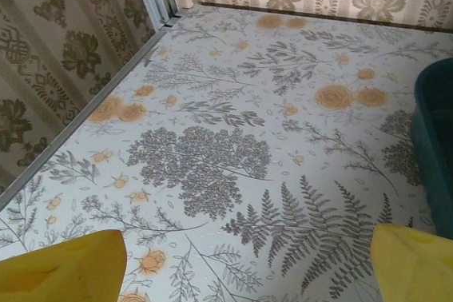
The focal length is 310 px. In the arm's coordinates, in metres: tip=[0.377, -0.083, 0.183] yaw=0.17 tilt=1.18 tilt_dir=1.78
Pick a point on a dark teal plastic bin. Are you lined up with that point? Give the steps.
Dark teal plastic bin: at (452, 128)
Going straight down, the gripper lands: below the image
Gap right in the image: about 0.189 m
Gap up in the image: about 0.163 m
Image right, in the arm's axes = (cos(yaw), sin(yaw)) = (cos(0.17), sin(0.17)) = (0.986, 0.169)
Image up, in the arm's axes = (-sin(yaw), cos(yaw)) = (-0.169, 0.986)
Move = gap right * image right + gap up * image up = 0.189 * (0.986, 0.169) + 0.163 * (-0.169, 0.986) = (0.159, 0.193) m
Goal = tip + move = (0.377, -0.083) + (0.159, 0.193) = (0.536, 0.110) m
Length of the move = sqrt(0.159^2 + 0.193^2) = 0.250 m
Lined up (within 0.02 m)? 0.250 >= 0.02, so no
